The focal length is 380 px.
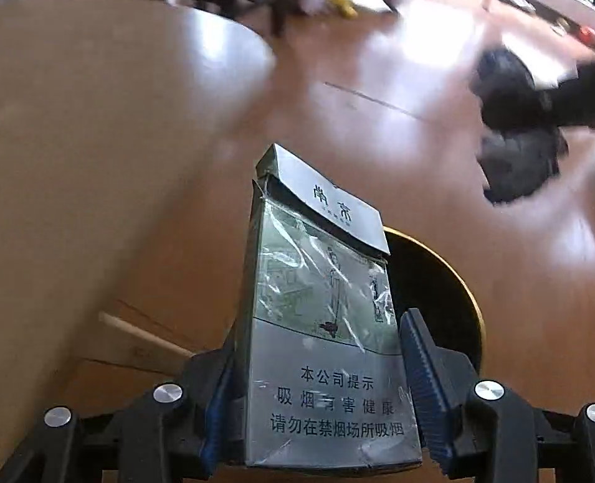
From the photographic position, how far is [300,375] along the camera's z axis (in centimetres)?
9.5

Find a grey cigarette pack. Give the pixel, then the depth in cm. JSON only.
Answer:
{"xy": [323, 319], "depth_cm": 10.9}

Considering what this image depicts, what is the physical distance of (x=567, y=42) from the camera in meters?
1.94

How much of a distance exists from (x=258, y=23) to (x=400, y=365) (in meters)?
1.41

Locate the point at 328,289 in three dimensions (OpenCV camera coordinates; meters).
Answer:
(0.009, 0.015, 0.116)

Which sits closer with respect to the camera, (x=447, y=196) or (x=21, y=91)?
(x=21, y=91)

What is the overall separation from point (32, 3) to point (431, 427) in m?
0.54

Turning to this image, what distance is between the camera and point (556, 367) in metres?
0.59

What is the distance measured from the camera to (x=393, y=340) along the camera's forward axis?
121 mm

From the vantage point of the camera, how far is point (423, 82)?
3.693 feet

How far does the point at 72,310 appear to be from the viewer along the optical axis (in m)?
0.13

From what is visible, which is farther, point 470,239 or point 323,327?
point 470,239

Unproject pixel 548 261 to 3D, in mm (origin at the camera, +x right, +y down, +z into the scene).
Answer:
(571, 51, 740)

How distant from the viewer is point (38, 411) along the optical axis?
0.340 ft

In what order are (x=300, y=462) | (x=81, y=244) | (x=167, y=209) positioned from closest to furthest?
(x=300, y=462) → (x=81, y=244) → (x=167, y=209)

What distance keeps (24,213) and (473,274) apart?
73.6 centimetres

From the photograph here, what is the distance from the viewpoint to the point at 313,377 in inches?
3.80

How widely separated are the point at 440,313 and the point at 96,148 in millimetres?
376
